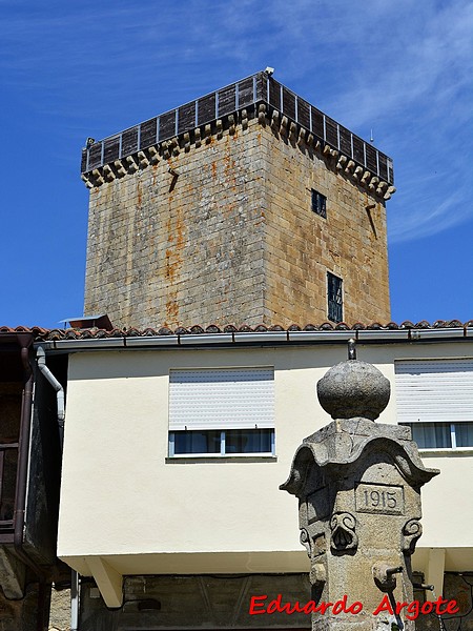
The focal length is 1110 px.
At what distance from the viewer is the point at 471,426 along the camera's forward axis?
635 inches

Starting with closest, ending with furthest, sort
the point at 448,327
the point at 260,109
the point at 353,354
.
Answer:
1. the point at 353,354
2. the point at 448,327
3. the point at 260,109

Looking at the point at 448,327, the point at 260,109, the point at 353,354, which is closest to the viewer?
the point at 353,354

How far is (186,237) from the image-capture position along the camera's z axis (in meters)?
31.5

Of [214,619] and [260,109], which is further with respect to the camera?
[260,109]

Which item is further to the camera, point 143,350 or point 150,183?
point 150,183

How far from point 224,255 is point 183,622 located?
1516 centimetres

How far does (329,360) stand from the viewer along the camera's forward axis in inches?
641

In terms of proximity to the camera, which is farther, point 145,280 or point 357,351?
point 145,280

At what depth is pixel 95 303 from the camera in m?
33.2

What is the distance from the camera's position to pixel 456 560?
51.4 ft

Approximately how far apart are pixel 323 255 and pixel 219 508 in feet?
56.2

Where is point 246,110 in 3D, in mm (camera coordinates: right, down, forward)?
(279, -5718, 30984)

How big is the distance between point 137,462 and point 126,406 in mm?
869

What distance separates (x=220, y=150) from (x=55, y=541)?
55.5ft

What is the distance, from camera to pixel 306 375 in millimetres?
16219

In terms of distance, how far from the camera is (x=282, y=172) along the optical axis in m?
31.1

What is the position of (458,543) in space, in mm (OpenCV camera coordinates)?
(3026, 3097, 15078)

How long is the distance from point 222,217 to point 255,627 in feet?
53.2

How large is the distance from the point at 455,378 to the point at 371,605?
8.22 metres

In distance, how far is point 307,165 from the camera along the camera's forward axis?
106 feet

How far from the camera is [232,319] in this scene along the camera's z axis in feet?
96.7

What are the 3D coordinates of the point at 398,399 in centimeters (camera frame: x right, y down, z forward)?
(238, 122, 1620)
